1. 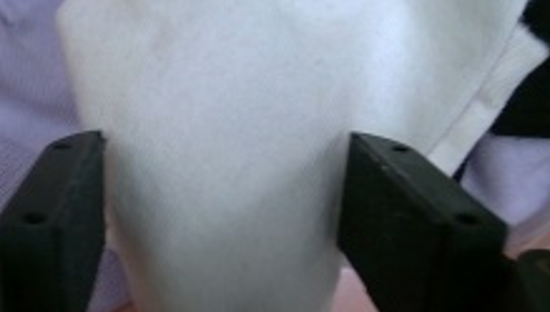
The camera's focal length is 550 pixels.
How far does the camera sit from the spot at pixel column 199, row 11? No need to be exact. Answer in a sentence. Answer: From the lens, the spot at pixel column 199, row 11 is about 10 centimeters away.
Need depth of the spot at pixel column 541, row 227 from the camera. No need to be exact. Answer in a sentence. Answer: The range from the camera to the spot at pixel column 541, row 227 is 16 centimeters.
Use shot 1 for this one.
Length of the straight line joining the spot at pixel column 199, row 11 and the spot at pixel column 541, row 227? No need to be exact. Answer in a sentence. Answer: Taking depth into account, the spot at pixel column 199, row 11 and the spot at pixel column 541, row 227 are 11 centimeters apart.
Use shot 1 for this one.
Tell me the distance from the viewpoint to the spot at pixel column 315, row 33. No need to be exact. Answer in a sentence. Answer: The estimated depth of the spot at pixel column 315, row 33 from the camera is 10 centimeters.
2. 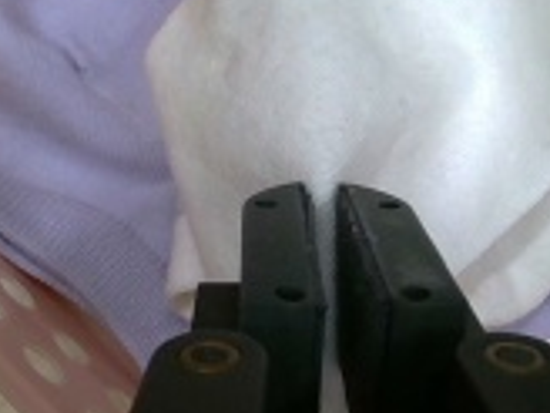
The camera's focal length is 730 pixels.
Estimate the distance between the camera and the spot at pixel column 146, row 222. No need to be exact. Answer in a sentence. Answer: The distance from the camera to the spot at pixel column 146, row 222 is 16 centimeters.
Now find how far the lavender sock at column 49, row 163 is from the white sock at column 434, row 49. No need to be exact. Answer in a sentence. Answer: From the white sock at column 434, row 49 to the lavender sock at column 49, row 163 it is 8 centimeters.
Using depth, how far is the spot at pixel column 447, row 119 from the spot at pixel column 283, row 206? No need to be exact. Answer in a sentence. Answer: Going straight from the spot at pixel column 447, row 119 to the spot at pixel column 283, row 206 covers 4 centimeters.
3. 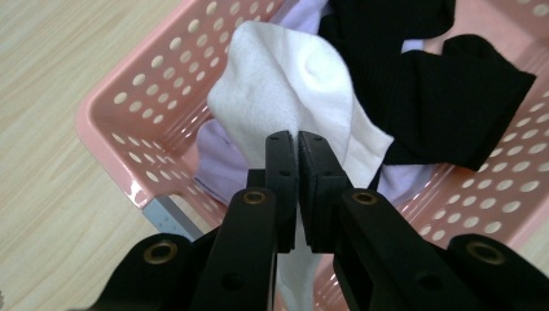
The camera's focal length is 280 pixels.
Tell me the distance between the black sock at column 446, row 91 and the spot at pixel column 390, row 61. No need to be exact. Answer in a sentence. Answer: The straight-line distance between the black sock at column 446, row 91 and the spot at pixel column 390, row 61 is 4 centimeters.
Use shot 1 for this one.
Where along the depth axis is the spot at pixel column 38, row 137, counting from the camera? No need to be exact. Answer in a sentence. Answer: The z-distance from the camera to the spot at pixel column 38, row 137 is 13 centimeters.
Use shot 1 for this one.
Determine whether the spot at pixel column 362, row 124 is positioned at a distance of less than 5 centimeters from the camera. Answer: nope
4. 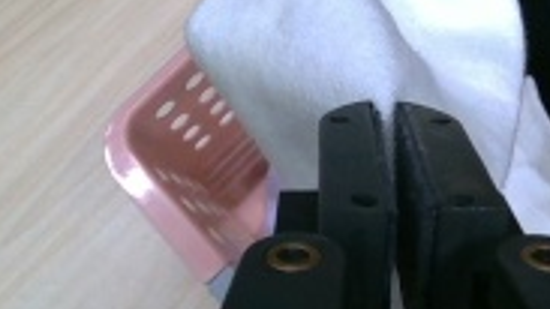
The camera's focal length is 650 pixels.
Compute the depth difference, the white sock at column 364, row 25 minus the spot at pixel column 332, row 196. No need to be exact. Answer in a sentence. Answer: Measured from the camera, the white sock at column 364, row 25 sits behind the spot at pixel column 332, row 196 by 4 centimeters.
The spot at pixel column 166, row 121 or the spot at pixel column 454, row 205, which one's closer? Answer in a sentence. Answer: Between the spot at pixel column 166, row 121 and the spot at pixel column 454, row 205, the nearer to the camera turns out to be the spot at pixel column 454, row 205.
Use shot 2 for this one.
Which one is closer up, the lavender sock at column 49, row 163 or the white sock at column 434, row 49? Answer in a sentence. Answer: Checking the lavender sock at column 49, row 163 against the white sock at column 434, row 49, the one with less depth is the white sock.
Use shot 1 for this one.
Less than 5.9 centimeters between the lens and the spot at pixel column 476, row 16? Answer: nope
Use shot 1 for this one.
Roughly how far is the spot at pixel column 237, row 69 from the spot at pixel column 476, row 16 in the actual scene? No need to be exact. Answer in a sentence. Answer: Going straight from the spot at pixel column 237, row 69 to the spot at pixel column 476, row 16 covers 5 centimeters.
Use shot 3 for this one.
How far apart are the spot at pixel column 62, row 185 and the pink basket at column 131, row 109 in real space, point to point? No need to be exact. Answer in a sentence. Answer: The direct distance between the spot at pixel column 62, row 185 and the pink basket at column 131, row 109 works out to 11 centimeters.
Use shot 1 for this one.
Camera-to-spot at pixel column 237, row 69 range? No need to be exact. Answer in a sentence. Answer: The spot at pixel column 237, row 69 appears at a camera distance of 10 centimeters.
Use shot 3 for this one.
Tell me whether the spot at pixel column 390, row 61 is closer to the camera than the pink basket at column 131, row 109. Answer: nope
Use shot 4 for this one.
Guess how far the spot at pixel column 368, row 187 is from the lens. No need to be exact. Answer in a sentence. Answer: The scene depth at the spot at pixel column 368, row 187 is 9 centimeters.
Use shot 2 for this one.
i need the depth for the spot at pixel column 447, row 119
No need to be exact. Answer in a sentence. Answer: The image puts the spot at pixel column 447, row 119 at a depth of 12 centimeters.
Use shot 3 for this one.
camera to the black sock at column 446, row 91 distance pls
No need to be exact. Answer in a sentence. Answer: The black sock at column 446, row 91 lies at roughly 20 centimeters from the camera.
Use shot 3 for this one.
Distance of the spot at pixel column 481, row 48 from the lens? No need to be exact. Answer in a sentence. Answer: From the lens, the spot at pixel column 481, row 48 is about 22 centimeters away.
